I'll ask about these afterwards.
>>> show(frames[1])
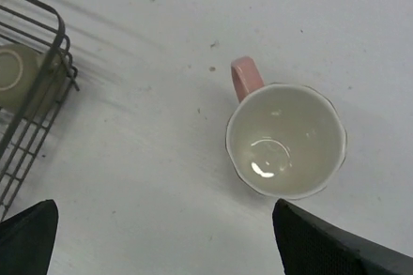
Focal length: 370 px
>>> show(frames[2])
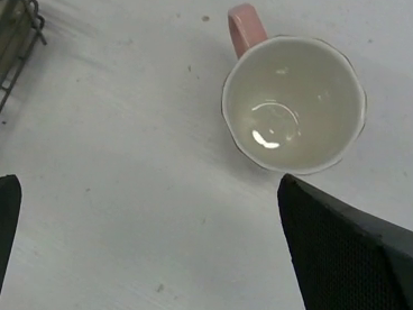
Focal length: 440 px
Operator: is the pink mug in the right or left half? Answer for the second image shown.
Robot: right
